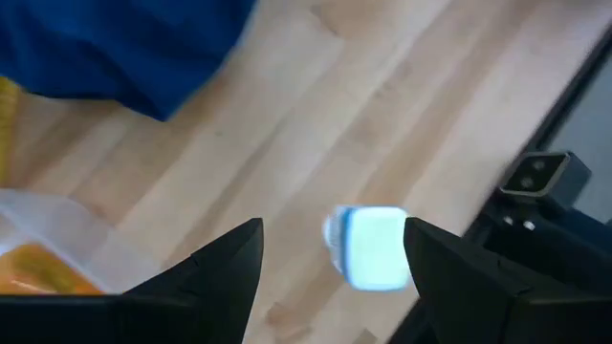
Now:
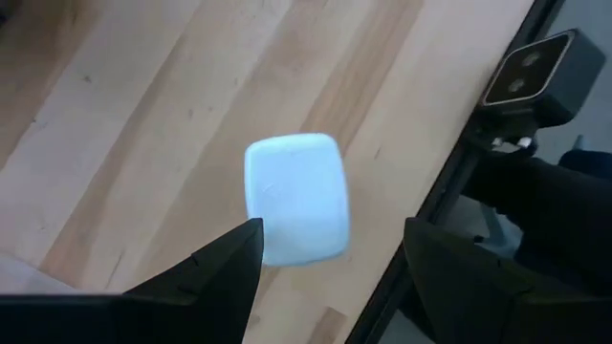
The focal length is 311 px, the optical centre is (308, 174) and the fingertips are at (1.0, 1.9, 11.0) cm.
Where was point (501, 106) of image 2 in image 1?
[513, 195]
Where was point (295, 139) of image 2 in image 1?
[378, 212]
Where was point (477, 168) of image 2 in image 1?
[490, 238]
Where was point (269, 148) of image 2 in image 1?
[364, 217]
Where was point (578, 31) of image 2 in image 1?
[573, 153]
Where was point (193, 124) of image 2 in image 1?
[287, 177]
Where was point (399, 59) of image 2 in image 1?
[441, 147]
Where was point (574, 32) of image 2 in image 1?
[570, 154]
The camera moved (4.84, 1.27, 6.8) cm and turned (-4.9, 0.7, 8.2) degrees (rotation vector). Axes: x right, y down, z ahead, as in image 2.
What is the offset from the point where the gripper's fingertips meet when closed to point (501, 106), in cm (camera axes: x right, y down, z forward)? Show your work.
In image 1: (513, 195)
Lens distortion: small
Without the rotation = (513, 195) rotated by (4.9, -0.7, -8.2) degrees = (507, 139)
Disparity in y = 139 - 106 = 33 px
Pixels from centre = 139 - 174 = -35 px
Depth = (focal length × move down - pixels from centre × move ahead) / disparity = (311 × 1.27 - (-35) × 6.8) / 33 = (394.97 - (-238)) / 33 = 632.97 / 33 = 19.2 cm
Right of the camera ≈ 12.1 cm
Down from the camera ≈ -4.3 cm
Offset = (right, down, depth) - fingertips = (12.1, -4.3, 19.2) - (1.0, 1.9, 11.0) = (11.1, -6.2, 8.2) cm
Between the fingers? no
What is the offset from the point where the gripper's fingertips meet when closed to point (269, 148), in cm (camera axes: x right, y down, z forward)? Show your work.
In image 1: (364, 217)
Lens distortion: small
Without the rotation = (364, 217) rotated by (4.9, -0.7, -8.2) degrees = (363, 182)
Disparity in x = 363 - 269 = 94 px
Pixels from centre = 363 - 308 = 55 px
Depth = (focal length × move right - pixels from centre × move ahead) / disparity = (311 × 4.84 - 55 × 6.8) / 94 = (1505.24 - 374) / 94 = 1131.24 / 94 = 12.0 cm
Right of the camera = (x - centre x) × depth / focal length = (269 - 308) × 12.0 / 311 = -1.5 cm
Down from the camera = (y - centre y) × depth / focal length = (148 - 174) × 12.0 / 311 = -1.0 cm
Offset = (right, down, depth) - fingertips = (-1.5, -1.0, 12.0) - (1.0, 1.9, 11.0) = (-2.5, -2.9, 1.0) cm
Between the fingers? no
